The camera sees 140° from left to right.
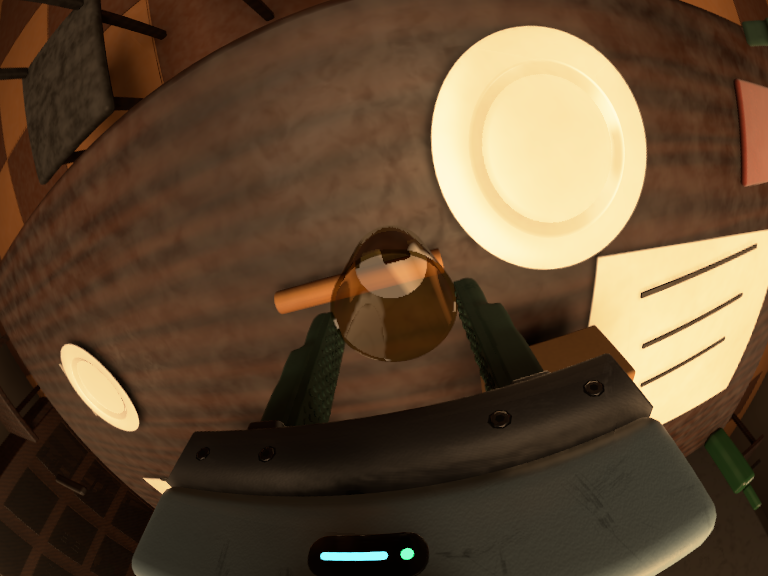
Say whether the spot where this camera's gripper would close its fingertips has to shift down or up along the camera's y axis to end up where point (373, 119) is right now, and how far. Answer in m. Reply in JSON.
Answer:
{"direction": "up", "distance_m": 0.170}

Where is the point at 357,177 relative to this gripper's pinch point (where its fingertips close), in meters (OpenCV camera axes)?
(-0.032, -0.119, 0.137)

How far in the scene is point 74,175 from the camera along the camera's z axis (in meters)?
0.269

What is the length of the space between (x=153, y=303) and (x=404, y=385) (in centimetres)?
36.8

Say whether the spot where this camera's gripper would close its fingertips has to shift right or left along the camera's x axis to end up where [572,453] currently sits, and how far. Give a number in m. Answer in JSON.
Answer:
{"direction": "right", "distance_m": 0.025}

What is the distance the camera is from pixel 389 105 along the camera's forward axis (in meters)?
0.258

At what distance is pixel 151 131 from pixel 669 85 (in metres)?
0.629

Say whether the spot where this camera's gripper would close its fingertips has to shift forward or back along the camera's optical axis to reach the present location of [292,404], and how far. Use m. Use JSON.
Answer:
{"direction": "back", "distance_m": 0.058}

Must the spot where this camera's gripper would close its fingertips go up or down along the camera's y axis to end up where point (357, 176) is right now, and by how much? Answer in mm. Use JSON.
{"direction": "up", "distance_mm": 120}

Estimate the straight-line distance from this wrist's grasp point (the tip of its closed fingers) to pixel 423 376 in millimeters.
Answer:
268

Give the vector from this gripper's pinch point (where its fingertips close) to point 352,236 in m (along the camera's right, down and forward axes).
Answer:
(-0.038, -0.065, 0.163)

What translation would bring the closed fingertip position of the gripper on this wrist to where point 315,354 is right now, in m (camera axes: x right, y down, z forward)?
(-0.033, 0.014, -0.033)

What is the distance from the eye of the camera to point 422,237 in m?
0.315

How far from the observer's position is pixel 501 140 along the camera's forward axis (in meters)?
0.265

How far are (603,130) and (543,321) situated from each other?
24.1cm

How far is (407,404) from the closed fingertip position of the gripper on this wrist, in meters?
0.308

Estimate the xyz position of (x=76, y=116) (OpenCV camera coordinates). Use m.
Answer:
(-0.864, -0.482, 0.474)

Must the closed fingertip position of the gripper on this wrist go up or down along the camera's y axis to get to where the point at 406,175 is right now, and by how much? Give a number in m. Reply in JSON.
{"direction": "up", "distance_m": 0.121}

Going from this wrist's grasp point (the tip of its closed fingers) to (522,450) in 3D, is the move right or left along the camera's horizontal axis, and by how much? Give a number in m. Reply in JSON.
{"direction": "right", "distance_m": 0.018}

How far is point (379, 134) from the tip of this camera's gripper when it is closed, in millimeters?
197
